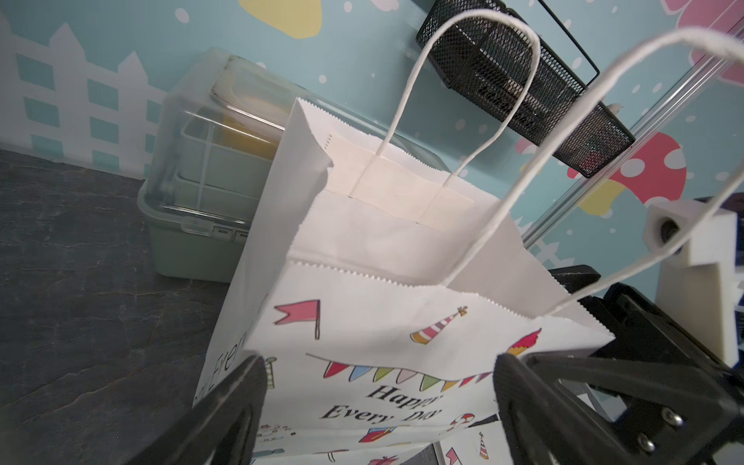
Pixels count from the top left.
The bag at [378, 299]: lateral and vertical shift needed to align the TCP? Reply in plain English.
1 mm to the right and 23 mm up in the end effector's frame.

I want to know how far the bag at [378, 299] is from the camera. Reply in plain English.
Maybe 94 mm.

